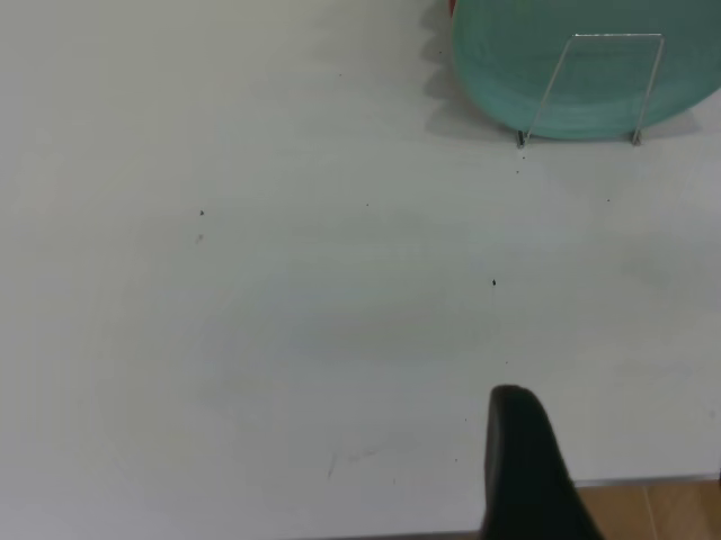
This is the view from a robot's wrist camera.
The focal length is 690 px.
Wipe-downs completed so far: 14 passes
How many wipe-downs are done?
14 passes
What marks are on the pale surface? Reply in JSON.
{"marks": "small dark specks and faint scuffs"}
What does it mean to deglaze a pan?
Loosening browned bits with liquid.
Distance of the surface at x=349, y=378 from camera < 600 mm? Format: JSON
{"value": true}
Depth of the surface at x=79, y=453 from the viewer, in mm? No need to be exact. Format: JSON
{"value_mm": 436}
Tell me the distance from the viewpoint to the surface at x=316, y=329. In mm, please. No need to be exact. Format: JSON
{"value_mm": 466}
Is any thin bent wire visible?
Yes, near the top right.
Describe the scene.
A mostly bare, pale tabletop fills the view, with a rounded teal item partly visible at the top right. A dark gripper finger reaches in from the bottom, and a bit of brown floor shows in the lower right corner.
